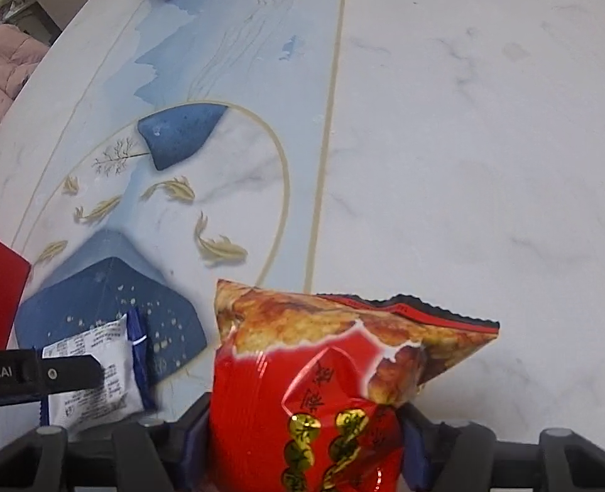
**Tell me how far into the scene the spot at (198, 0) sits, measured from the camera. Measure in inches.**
Somewhere near 18.7 in.

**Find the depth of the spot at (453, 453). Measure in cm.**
Close to 7.9 cm.

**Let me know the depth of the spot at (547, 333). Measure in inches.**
It's roughly 7.3 in from the lens.

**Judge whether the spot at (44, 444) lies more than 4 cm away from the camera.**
Yes.

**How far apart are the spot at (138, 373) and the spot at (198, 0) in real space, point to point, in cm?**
Around 42.8 cm, point to point.

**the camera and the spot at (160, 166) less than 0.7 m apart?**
Yes.

